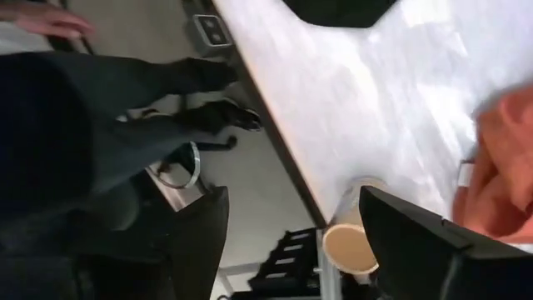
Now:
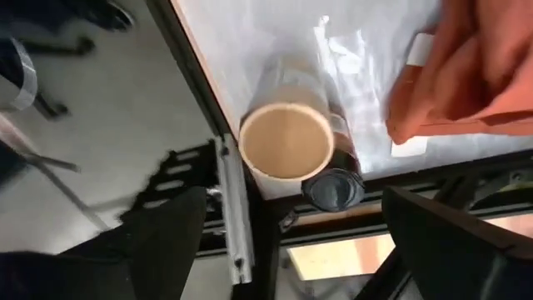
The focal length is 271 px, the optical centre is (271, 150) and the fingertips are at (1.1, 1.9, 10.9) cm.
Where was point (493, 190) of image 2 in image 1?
out of view
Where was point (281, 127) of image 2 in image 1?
[349, 238]
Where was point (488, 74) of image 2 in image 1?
[515, 203]
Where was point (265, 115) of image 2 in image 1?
[337, 230]
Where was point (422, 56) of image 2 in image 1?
[468, 179]
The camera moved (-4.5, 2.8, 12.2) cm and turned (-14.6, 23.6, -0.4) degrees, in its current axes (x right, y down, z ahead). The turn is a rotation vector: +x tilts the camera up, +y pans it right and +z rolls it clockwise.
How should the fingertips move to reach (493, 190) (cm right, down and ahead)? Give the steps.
Same point in image 1: out of view, so can't triangulate
Estimated depth ≈ 26.1 cm
Right of the camera ≈ 21.7 cm
Down from the camera ≈ 3.9 cm
Offset = (right, down, depth) - fingertips = (21.7, 3.9, 26.1) - (1.1, 1.9, 10.9) = (20.6, 2.0, 15.2) cm
If I closed now, would that point be between the fingertips? no
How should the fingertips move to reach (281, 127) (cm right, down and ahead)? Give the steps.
Same point in image 1: (349, 238)
Lens distortion: small
Corrected for the turn = (349, 238) rotated by (14.6, -23.6, 0.4) degrees = (233, 164)
Disparity in x = 233 - 281 = -48 px
Pixels from centre = 233 - 271 = -38 px
Depth = (focal length * move right - pixels from centre * move ahead) / disparity = (271 * (-4.5) - (-38) * 12.2) / (-48) = (-1219.5 - (-463.6)) / (-48) = -755.9 / (-48) = 15.7 cm
Right of the camera = (x - centre x) * depth / focal length = (281 - 271) * 15.7 / 271 = 0.6 cm
Down from the camera = (y - centre y) * depth / focal length = (127 - 150) * 15.7 / 271 = -1.3 cm
Offset = (right, down, depth) - fingertips = (0.6, -1.3, 15.7) - (1.1, 1.9, 10.9) = (-0.5, -3.2, 4.8) cm
If I closed now, would that point be between the fingertips? no
